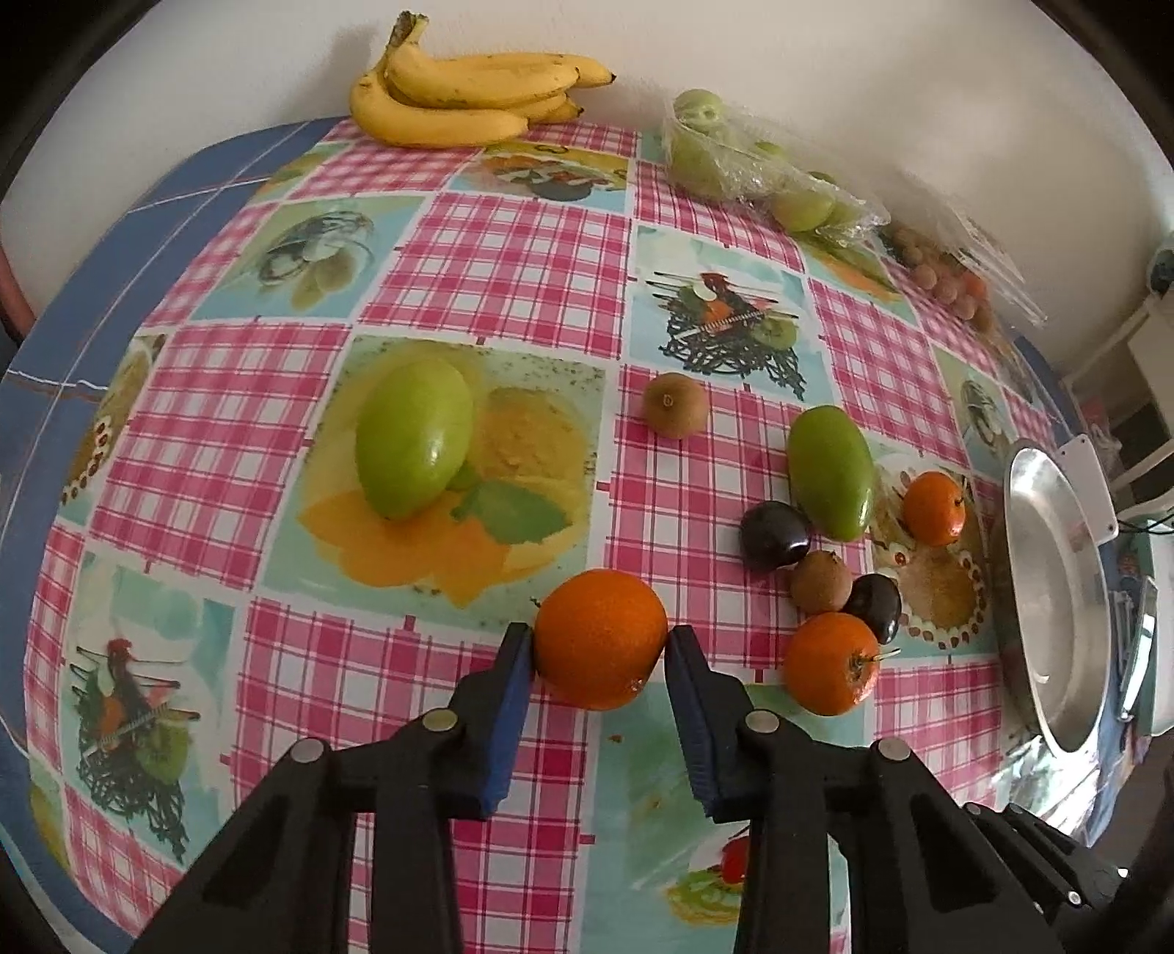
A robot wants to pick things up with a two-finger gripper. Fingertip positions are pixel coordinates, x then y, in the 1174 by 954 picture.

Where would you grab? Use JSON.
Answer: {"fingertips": [[615, 387], [718, 450]]}

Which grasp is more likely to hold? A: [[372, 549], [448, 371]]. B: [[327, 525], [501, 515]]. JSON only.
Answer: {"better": "A", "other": "slips"}

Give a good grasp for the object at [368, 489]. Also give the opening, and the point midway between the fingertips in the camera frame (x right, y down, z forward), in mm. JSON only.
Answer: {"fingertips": [[340, 451], [504, 455]], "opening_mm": 59, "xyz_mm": [-60, -22, 144]}

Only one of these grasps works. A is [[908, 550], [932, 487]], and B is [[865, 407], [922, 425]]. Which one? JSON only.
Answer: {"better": "A", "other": "misses"}

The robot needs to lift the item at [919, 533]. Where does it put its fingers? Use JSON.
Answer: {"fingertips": [[881, 474], [956, 561]]}

